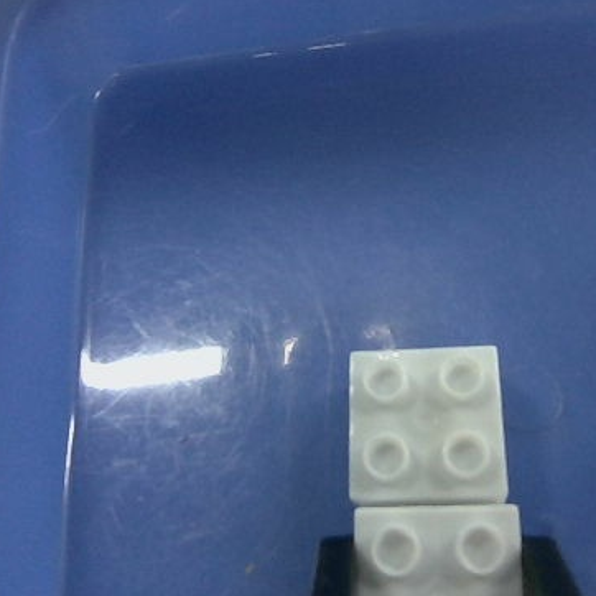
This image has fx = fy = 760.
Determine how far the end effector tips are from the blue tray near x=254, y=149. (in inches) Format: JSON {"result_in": 5.0}
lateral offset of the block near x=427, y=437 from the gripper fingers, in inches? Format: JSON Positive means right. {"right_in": -0.1}
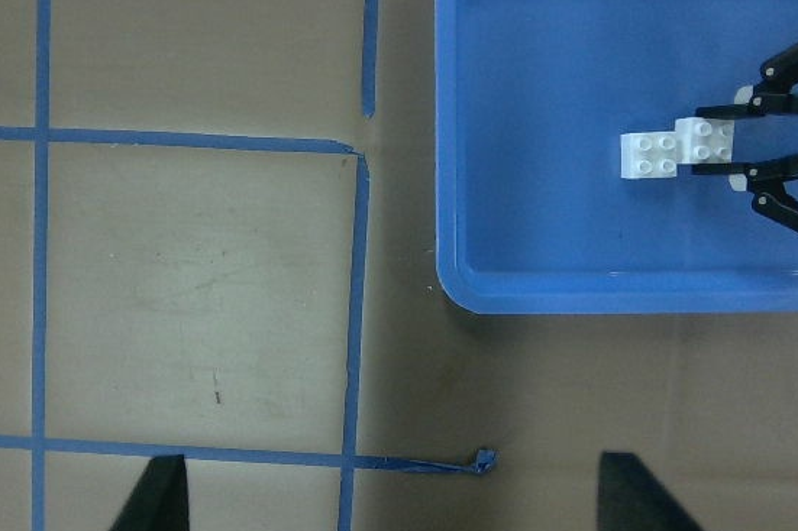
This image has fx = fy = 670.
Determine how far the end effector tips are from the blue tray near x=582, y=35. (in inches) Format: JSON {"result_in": 15.9}
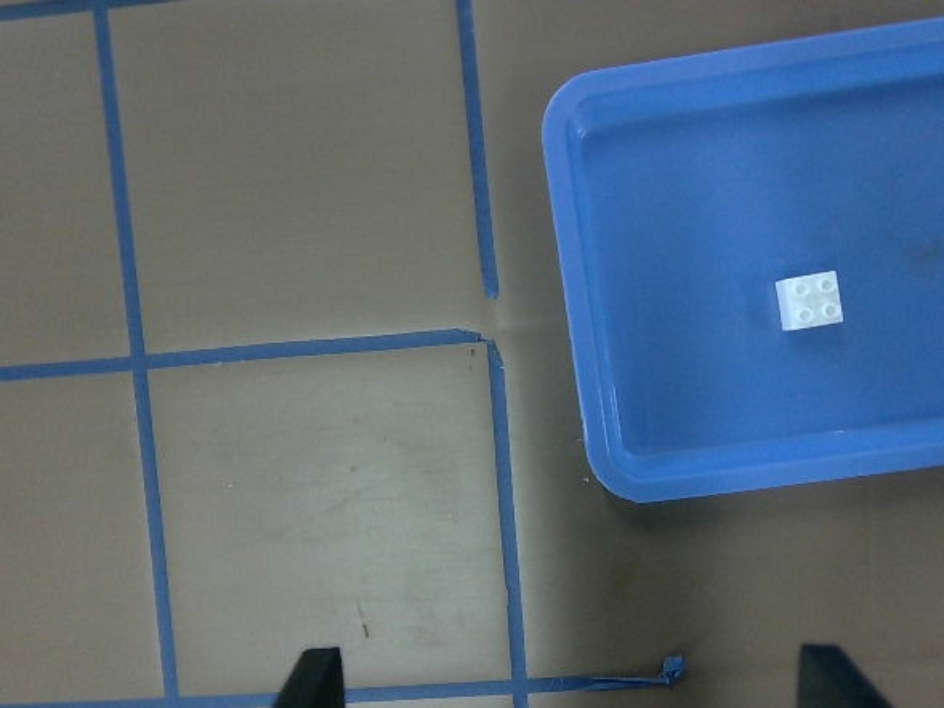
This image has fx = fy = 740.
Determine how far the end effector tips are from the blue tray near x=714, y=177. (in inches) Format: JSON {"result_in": 15.3}
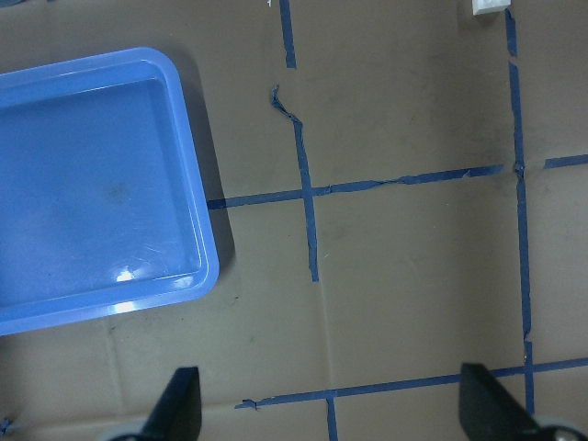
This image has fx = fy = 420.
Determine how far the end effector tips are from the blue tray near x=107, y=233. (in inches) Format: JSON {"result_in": 15.3}
